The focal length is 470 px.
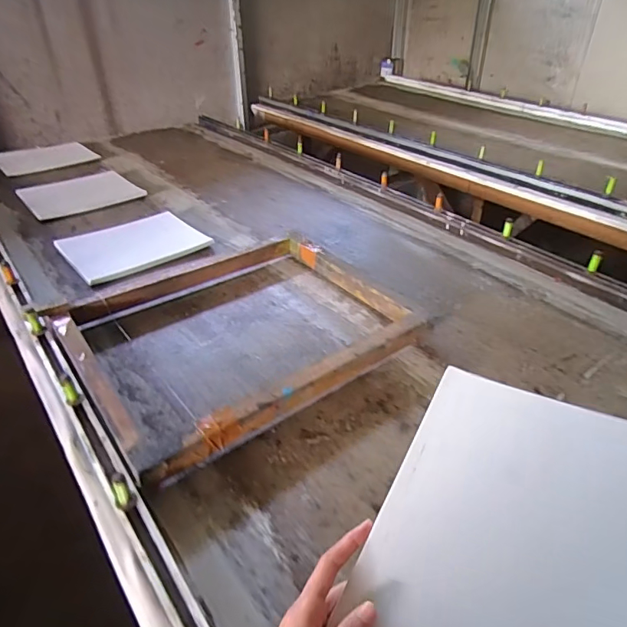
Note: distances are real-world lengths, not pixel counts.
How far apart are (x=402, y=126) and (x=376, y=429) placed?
146.1cm

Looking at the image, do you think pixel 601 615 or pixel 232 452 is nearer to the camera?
pixel 601 615

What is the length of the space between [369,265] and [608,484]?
0.702m

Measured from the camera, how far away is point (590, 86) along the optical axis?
2219mm

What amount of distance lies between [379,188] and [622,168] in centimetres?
83.2

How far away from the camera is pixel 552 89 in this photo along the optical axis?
2334 mm

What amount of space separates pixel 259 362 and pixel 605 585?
53.5cm

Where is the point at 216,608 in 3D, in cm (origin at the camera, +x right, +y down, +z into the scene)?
(-9.4, 28.6, 46.0)

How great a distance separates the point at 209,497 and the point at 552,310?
0.683 meters

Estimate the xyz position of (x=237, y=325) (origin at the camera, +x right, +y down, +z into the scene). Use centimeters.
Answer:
(-13.4, 2.1, 83.5)

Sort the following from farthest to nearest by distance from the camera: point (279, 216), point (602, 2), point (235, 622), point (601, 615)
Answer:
point (602, 2), point (279, 216), point (235, 622), point (601, 615)

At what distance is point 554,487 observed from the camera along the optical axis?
351 millimetres

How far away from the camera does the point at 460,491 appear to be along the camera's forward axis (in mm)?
358

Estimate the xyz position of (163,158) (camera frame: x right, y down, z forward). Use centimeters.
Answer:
(-51.7, -53.6, 163.9)

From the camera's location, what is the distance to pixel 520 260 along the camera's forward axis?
1010 mm

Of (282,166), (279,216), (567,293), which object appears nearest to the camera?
(567,293)

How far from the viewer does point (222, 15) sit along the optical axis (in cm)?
230.9

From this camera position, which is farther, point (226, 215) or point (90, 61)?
point (90, 61)

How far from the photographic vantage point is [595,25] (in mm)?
2126

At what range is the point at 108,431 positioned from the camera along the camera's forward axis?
58.9 cm

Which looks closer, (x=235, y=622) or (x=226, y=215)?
(x=235, y=622)

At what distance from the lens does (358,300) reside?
904 millimetres

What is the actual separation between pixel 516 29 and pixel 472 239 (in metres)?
1.901
